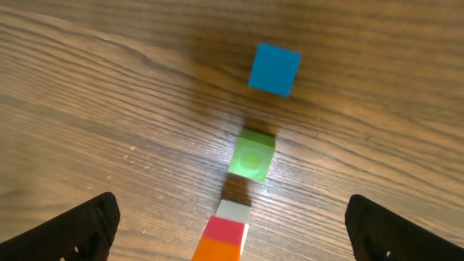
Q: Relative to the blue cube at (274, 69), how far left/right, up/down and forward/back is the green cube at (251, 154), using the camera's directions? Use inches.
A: 0.5 in left; 2.1 in down; 0.2 in forward.
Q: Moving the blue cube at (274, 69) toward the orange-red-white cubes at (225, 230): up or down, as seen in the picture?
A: Down.
